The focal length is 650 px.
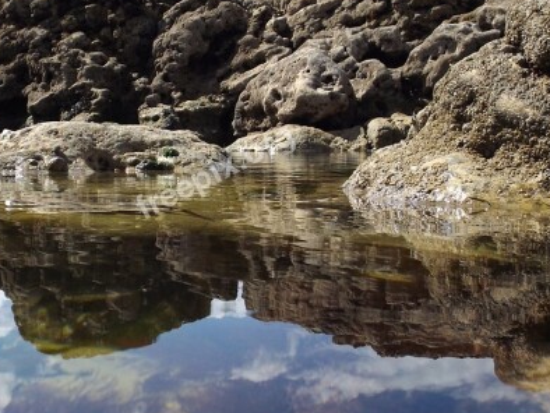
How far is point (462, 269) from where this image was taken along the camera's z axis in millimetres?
3947

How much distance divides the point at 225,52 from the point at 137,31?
5.61 m

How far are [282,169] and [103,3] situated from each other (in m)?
27.9

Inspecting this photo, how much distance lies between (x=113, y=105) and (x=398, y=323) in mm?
35044

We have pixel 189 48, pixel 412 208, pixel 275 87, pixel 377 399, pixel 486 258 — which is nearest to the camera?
pixel 377 399

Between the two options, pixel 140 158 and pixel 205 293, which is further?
pixel 140 158

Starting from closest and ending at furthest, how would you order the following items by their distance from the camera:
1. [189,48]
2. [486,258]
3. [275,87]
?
1. [486,258]
2. [275,87]
3. [189,48]

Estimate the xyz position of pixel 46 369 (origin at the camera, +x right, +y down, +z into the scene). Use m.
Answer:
(-0.85, 0.60, 2.37)

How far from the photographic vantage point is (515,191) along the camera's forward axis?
7.04 m

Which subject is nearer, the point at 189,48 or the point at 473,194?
the point at 473,194

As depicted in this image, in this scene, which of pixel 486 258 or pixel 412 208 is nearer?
pixel 486 258

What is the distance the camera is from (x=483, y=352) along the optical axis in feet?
8.51

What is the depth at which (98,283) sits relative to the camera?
356cm

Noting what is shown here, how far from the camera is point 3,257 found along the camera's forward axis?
4.29m

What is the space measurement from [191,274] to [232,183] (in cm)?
668

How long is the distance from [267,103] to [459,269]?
26.2m

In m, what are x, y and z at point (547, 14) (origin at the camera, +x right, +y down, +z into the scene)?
(3.04, -2.15, 7.48)

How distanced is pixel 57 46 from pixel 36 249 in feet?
115

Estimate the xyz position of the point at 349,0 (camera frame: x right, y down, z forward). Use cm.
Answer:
(402, -1119, 3590)

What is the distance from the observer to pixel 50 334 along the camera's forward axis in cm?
275

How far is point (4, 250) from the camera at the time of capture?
454 cm

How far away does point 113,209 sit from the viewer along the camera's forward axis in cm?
678

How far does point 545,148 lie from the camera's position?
7179 millimetres
